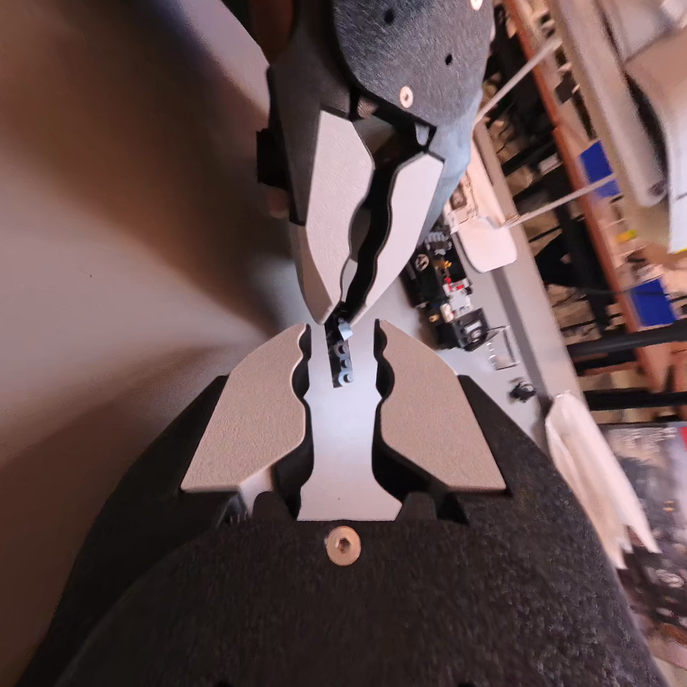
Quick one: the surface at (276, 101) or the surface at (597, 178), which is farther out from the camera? surface at (597, 178)
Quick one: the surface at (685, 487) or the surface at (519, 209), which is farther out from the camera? surface at (519, 209)
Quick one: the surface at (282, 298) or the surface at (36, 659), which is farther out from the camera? surface at (282, 298)
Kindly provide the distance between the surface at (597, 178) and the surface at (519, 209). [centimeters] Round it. 58
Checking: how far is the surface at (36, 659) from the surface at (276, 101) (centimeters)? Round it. 14
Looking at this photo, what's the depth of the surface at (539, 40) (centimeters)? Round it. 137
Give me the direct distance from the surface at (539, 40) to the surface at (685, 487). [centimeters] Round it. 197
